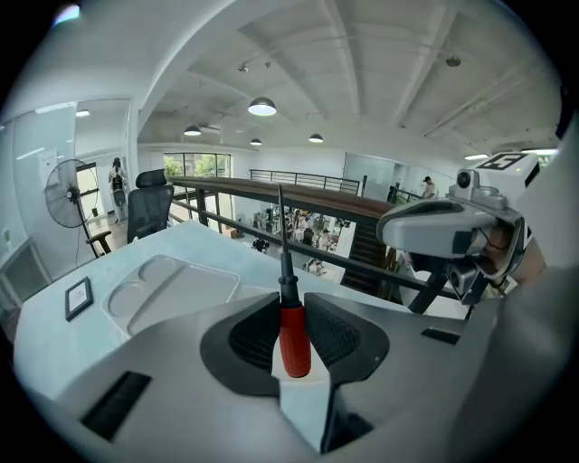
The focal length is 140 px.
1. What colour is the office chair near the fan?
The office chair is black.
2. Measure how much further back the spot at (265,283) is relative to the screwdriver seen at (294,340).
0.28 meters
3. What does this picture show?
A wide-angle view from a gripper holding a thin pointed tool over a pale table with a tray on it, in a bright room with a railing overlooking a lower floor.
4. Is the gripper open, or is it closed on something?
The gripper is closed on a tool.
